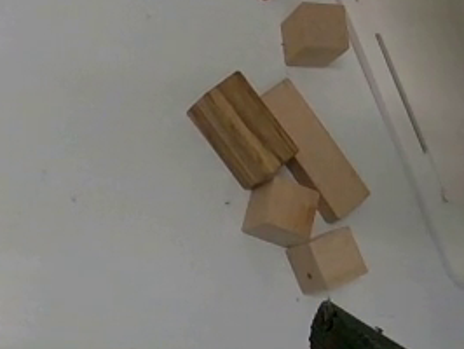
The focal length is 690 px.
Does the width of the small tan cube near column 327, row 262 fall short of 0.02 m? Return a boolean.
False
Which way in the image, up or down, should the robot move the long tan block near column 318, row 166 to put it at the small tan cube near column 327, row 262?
Down.
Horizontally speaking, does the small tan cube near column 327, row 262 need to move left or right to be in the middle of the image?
Left.
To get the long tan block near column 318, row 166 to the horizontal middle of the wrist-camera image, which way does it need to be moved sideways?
Left.
